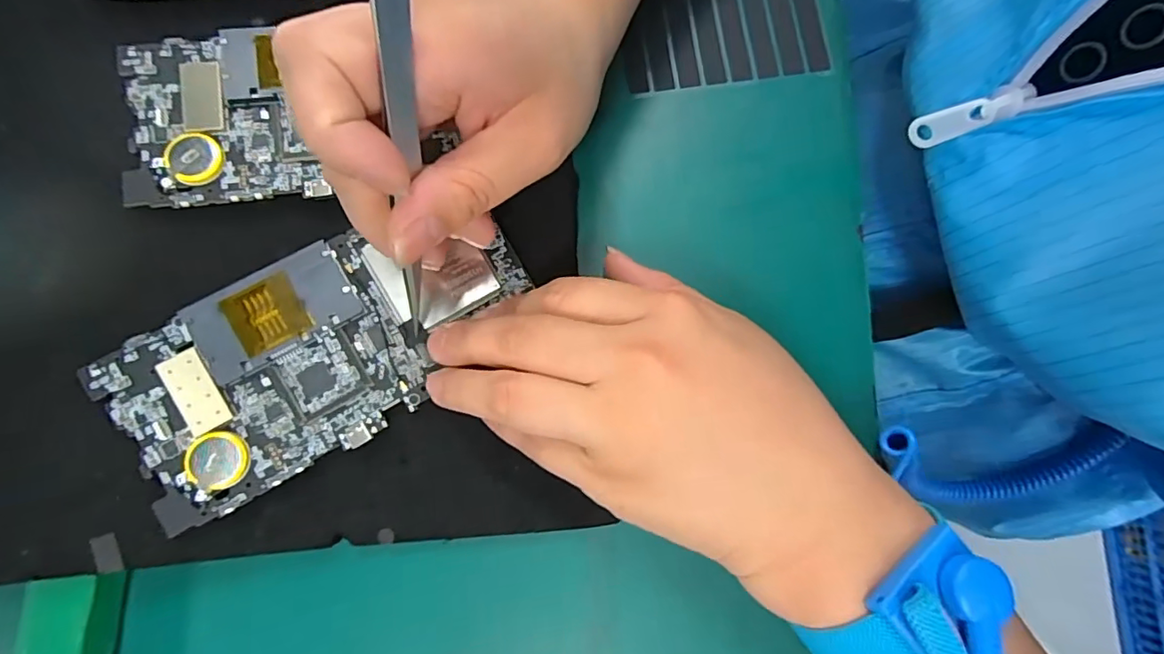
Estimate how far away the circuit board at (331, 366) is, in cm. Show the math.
Endpoints: (137, 446), (513, 253)
True span ≈ 16.0 cm
Apparent span = √((513 − 137)² + (446 − 253)²) = 423 px
Focal length ≈ 540 px
Distance from the camera = focal length × true span ÷ apparent span = 540 × 16.0 ÷ 423 = 20.4 cm
